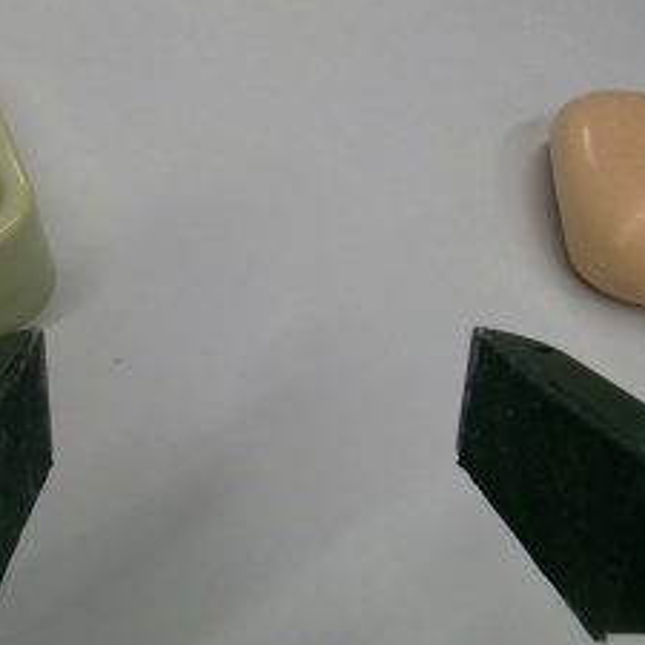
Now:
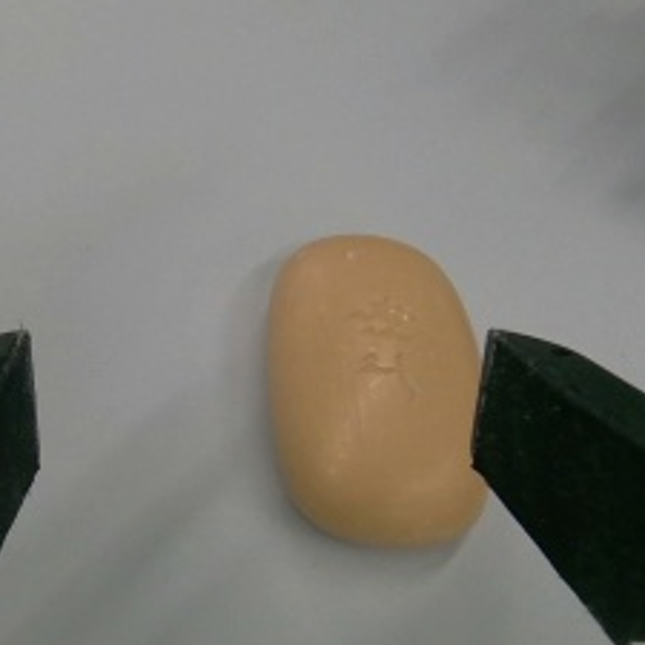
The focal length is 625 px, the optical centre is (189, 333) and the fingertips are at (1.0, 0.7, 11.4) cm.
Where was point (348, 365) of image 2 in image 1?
[640, 162]
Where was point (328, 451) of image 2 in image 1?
[619, 225]
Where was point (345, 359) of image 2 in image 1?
[637, 158]
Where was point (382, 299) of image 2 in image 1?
out of view
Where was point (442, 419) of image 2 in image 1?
out of view
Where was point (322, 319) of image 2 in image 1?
[612, 133]
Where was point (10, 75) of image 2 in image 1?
out of view
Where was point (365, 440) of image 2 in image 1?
out of view
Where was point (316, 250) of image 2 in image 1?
[595, 94]
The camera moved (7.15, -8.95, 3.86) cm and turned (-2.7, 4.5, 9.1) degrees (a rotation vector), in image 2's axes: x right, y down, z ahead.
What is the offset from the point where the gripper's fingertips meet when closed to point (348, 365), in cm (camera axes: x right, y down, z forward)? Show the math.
Same point in image 1: (640, 162)
Lens distortion: small
Corrected for the turn = (640, 162) rotated by (2.7, -4.5, -9.1) degrees = (543, 76)
Disparity in y = 76 - 365 = -289 px
Pixels from centre = 76 - 333 = -257 px
Depth = (focal length · move down - pixels from centre · move ahead) / disparity = (625 · (-8.95) - (-257) · 3.86) / (-289) = (-5593.75 - (-992.02)) / (-289) = -4601.73 / (-289) = 15.9 cm
Right of the camera = (x - centre x) · depth / focal length = (348 - 189) · 15.9 / 625 = 4.0 cm
Down from the camera = (y - centre y) · depth / focal length = (365 - 333) · 15.9 / 625 = 0.8 cm
Offset = (right, down, depth) - fingertips = (4.0, 0.8, 15.9) - (1.0, 0.7, 11.4) = (3.0, 0.1, 4.5) cm
If I closed now, would that point be between the fingertips? no
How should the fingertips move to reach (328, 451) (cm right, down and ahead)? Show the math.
Same point in image 1: (619, 225)
Lens distortion: small
Corrected for the turn = (619, 225) rotated by (2.7, -4.5, -9.1) degrees = (531, 140)
Disparity in y = 140 - 451 = -311 px
Pixels from centre = 140 - 333 = -193 px
Depth = (focal length · move down - pixels from centre · move ahead) / disparity = (625 · (-8.95) - (-193) · 3.86) / (-311) = (-5593.75 - (-744.98)) / (-311) = -4848.77 / (-311) = 15.6 cm
Right of the camera = (x - centre x) · depth / focal length = (328 - 189) · 15.6 / 625 = 3.5 cm
Down from the camera = (y - centre y) · depth / focal length = (451 - 333) · 15.6 / 625 = 2.9 cm
Offset = (right, down, depth) - fingertips = (3.5, 2.9, 15.6) - (1.0, 0.7, 11.4) = (2.5, 2.2, 4.2) cm
If I closed now, would that point be between the fingertips? no
